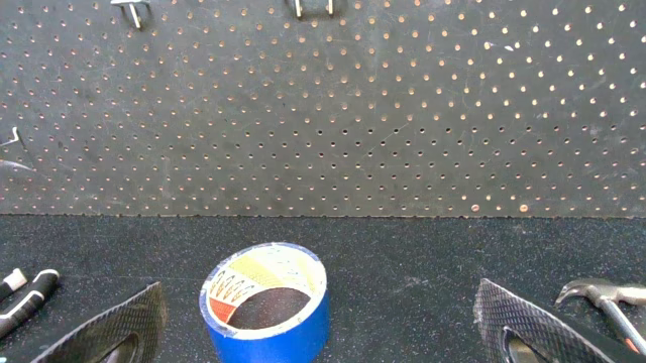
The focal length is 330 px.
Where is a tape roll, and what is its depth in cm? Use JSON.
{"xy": [263, 293], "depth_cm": 29.6}
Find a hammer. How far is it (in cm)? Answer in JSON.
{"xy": [598, 288], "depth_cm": 26.5}
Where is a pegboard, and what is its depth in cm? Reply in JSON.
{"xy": [409, 107], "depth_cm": 31.8}
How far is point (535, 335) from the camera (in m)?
0.073
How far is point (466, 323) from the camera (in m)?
0.258
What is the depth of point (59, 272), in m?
0.333
